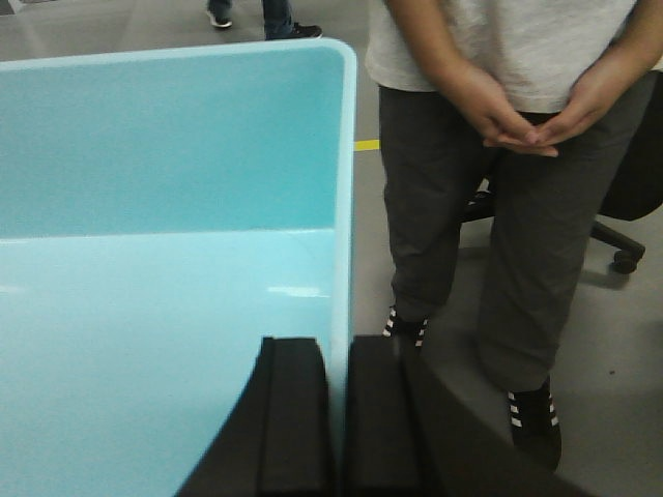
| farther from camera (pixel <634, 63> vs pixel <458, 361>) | pixel <458, 361> |
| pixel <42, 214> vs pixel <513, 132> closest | pixel <42, 214> |
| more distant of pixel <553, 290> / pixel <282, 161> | pixel <553, 290> |
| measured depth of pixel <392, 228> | 985 mm |
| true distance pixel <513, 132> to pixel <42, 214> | 499 mm |
